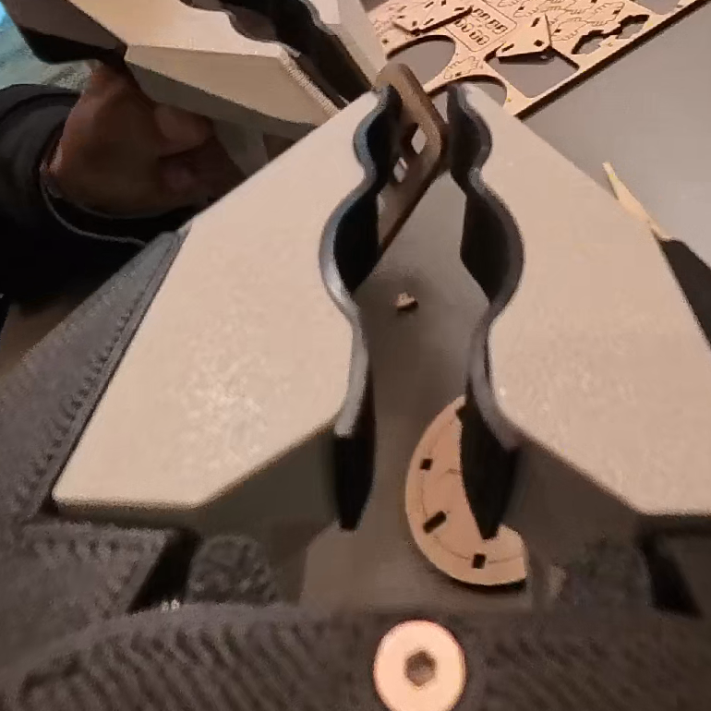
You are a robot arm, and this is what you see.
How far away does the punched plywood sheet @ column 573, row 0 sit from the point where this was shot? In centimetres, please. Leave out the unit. 30.7
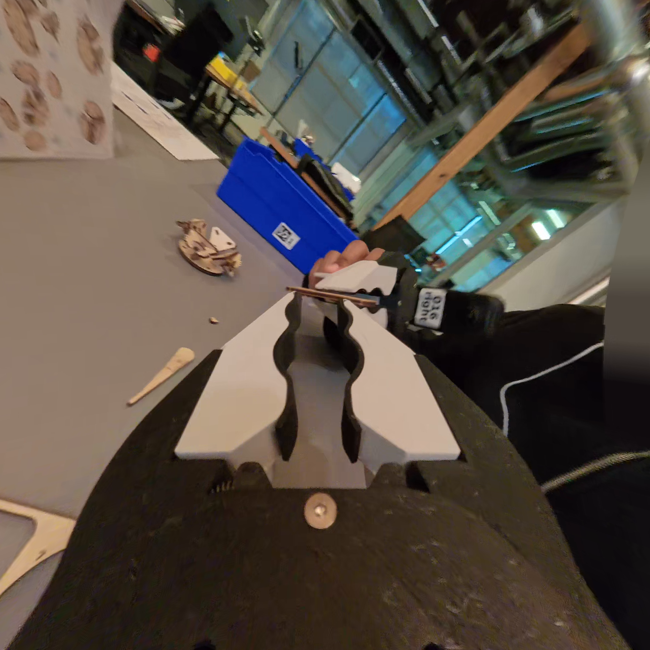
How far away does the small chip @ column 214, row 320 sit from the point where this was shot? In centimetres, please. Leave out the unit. 24.4
